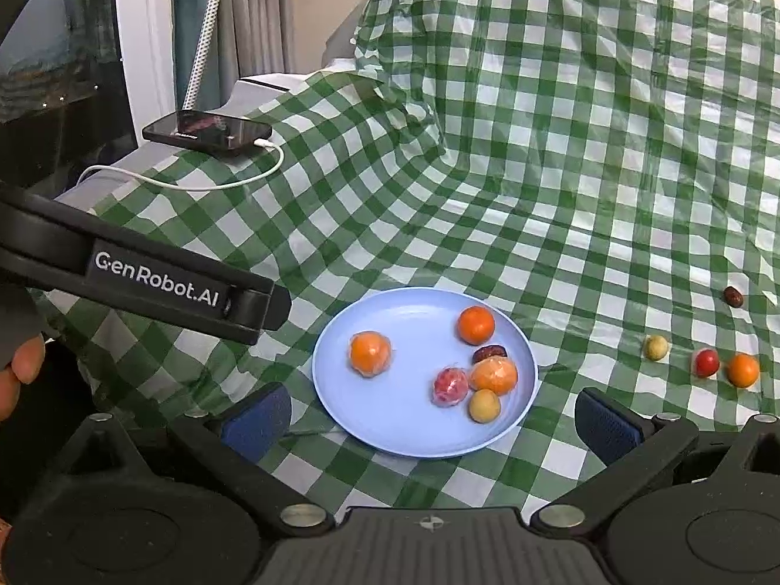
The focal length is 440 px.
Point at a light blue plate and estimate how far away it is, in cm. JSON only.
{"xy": [390, 420], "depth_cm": 35.2}
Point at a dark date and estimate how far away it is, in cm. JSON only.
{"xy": [733, 296], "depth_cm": 47.7}
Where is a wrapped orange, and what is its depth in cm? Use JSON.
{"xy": [370, 352], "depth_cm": 37.2}
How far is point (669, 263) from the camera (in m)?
0.545
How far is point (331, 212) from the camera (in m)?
0.519
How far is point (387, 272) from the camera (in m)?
0.509
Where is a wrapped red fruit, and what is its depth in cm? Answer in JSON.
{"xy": [449, 387], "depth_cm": 35.7}
